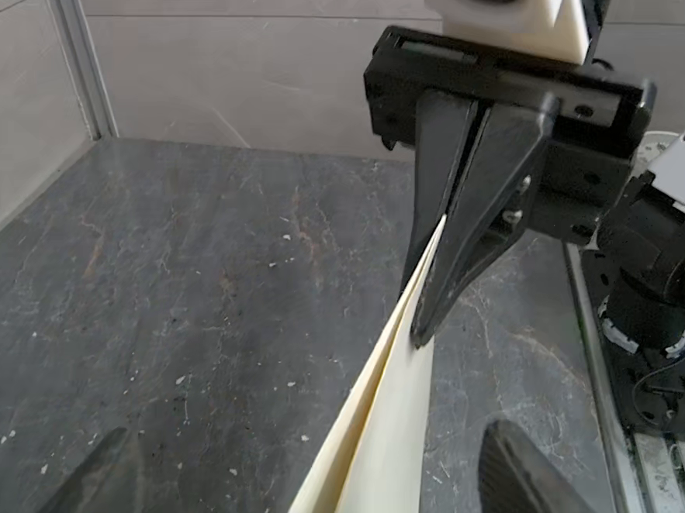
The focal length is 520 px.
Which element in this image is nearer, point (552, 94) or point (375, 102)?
point (552, 94)

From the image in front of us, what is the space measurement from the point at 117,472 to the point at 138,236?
61.3 centimetres

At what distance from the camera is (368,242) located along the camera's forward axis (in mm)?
633

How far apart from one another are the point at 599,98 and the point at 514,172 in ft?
0.14

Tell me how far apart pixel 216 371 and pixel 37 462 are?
0.16 m

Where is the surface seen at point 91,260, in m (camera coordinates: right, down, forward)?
(-0.306, 0.002, 0.625)

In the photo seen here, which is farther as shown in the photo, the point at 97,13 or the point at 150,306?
the point at 97,13

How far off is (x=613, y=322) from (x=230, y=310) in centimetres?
37.2

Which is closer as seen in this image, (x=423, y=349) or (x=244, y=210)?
(x=423, y=349)

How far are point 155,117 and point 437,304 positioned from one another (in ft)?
2.67

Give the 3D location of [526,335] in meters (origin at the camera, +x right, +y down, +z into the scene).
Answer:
(0.175, 0.066, 0.534)

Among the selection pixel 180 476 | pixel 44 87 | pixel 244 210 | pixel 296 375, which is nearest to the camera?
pixel 180 476

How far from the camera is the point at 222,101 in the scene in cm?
82.1

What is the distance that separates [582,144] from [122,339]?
48.2 centimetres

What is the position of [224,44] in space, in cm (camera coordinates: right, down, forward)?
(-18.3, -30.7, 75.6)

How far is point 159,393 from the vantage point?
0.50m

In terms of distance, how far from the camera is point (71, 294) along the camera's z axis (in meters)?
0.59

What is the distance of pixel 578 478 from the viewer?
44.0cm

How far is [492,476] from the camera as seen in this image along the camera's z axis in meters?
0.10

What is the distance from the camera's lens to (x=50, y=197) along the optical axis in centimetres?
71.9

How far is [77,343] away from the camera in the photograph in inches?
21.19

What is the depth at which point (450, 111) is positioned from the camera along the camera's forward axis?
18.3 centimetres

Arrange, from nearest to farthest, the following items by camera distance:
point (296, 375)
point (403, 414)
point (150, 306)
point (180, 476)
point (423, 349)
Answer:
point (403, 414) < point (423, 349) < point (180, 476) < point (296, 375) < point (150, 306)
